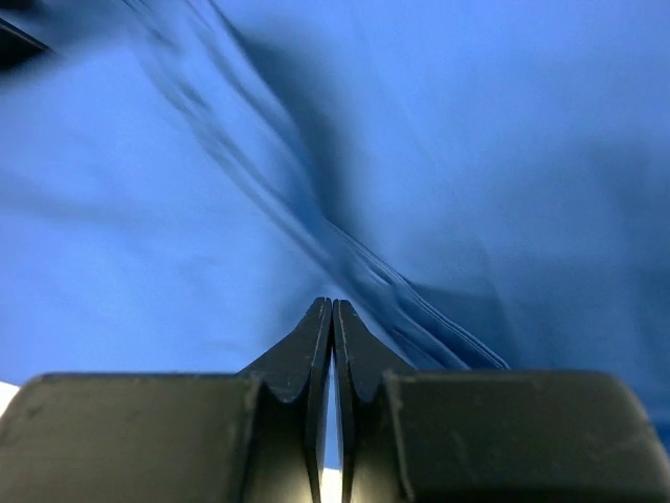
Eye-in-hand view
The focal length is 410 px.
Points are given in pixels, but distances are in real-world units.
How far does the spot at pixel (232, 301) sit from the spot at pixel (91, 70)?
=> 13.9 cm
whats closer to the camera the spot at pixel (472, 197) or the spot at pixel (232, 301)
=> the spot at pixel (472, 197)
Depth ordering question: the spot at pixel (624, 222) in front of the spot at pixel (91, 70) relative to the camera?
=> yes
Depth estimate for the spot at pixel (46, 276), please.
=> 22.4 cm
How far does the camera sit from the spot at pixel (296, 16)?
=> 18.3 cm
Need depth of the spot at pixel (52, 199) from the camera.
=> 22.1 cm
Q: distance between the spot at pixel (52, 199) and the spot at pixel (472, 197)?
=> 21.5 cm
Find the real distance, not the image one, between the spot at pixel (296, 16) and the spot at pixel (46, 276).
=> 18.9 cm
